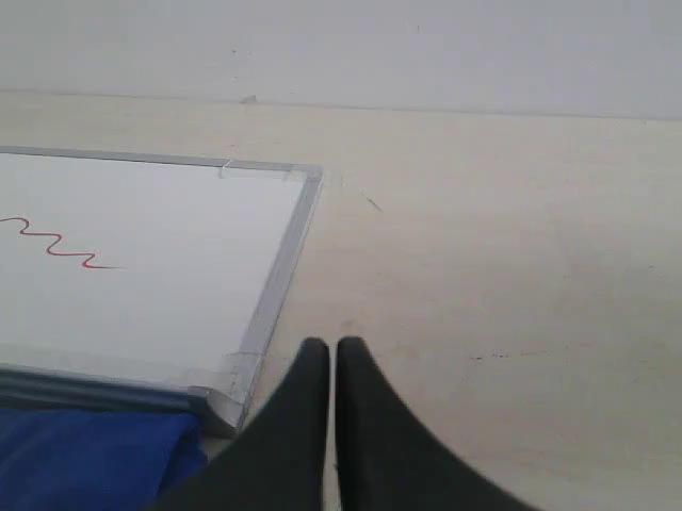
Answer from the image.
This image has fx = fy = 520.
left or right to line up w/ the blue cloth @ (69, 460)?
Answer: left
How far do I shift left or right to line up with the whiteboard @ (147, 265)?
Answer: left by 14.7cm
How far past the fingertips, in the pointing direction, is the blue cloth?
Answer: 10.2cm
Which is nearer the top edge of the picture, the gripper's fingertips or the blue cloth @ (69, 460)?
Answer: the gripper's fingertips
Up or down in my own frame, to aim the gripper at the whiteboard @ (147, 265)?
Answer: down
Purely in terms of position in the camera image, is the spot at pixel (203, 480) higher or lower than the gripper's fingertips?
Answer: lower
